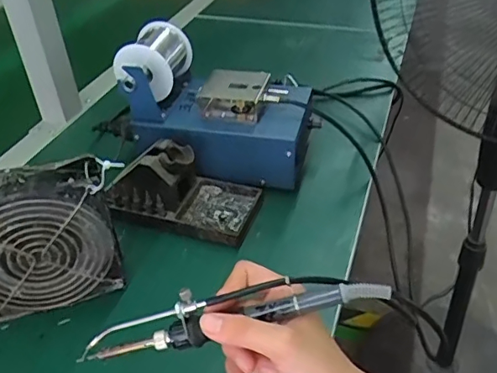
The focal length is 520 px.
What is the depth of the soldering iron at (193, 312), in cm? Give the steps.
Edge pixels: (94, 337), (390, 298)
True size parallel to the image plane ≈ 19.8 cm
Apparent size = √((390 - 94)² + (337 - 298)²) = 299 px
Distance from the camera = focal length × true size / apparent size = 520 × 19.8 / 299 = 34.4 cm
